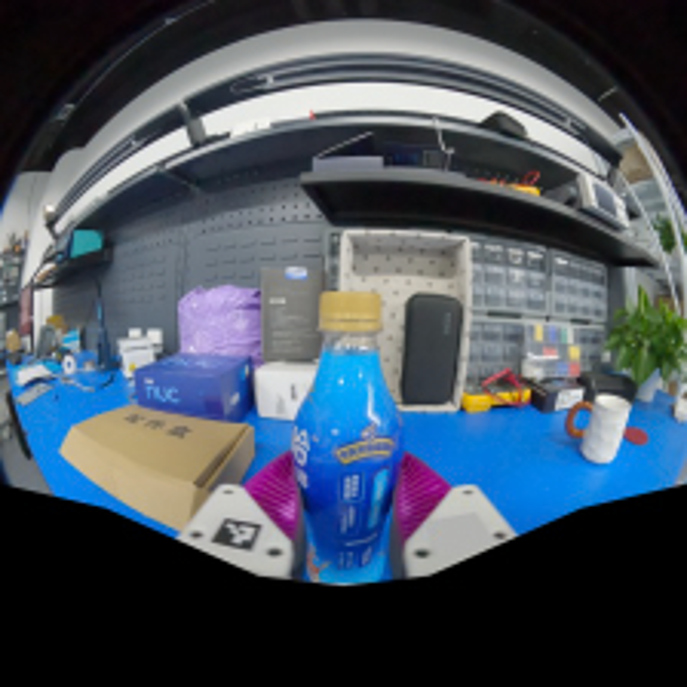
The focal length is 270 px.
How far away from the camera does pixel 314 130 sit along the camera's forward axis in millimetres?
516

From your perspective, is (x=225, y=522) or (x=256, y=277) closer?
(x=225, y=522)

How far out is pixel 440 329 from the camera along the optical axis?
479mm

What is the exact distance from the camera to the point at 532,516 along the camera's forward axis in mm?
184

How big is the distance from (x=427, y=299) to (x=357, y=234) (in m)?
0.179

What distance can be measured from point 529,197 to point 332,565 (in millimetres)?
625

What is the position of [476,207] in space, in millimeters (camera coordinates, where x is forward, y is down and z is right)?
(500, -308, 300)

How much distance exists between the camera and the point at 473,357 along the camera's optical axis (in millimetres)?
576

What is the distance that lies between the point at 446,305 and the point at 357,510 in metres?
0.436

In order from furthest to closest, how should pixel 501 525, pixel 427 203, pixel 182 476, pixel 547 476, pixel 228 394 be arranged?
pixel 427 203
pixel 228 394
pixel 547 476
pixel 182 476
pixel 501 525

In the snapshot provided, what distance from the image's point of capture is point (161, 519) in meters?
0.154

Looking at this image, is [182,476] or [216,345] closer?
[182,476]

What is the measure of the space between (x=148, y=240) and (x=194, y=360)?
0.747m

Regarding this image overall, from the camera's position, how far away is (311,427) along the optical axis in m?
0.104

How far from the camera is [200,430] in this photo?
27.4 cm

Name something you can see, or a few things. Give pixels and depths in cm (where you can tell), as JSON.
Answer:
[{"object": "cardboard box", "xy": [154, 458], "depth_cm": 19.4}, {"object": "green plant", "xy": [648, 338]}, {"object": "blue drink bottle", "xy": [348, 455], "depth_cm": 9.9}, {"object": "dark blue box", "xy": [194, 387], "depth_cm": 36.4}, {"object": "purple bag", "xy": [222, 320], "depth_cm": 53.7}, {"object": "white mug", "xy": [605, 427]}]

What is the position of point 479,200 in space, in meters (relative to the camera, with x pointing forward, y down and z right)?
(0.456, -0.298, 0.285)

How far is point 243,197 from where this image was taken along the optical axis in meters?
0.732
